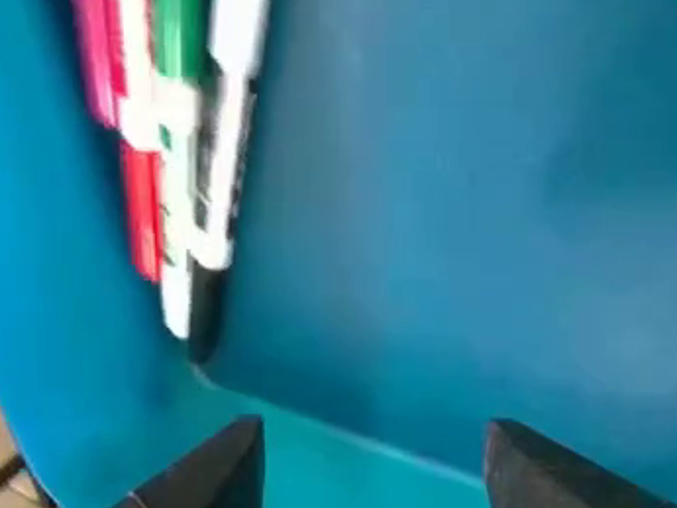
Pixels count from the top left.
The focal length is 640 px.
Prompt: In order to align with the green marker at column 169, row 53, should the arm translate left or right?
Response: For the green marker at column 169, row 53, it's left.

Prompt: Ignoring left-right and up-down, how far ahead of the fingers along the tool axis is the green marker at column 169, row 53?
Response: The green marker at column 169, row 53: 0.063 m.

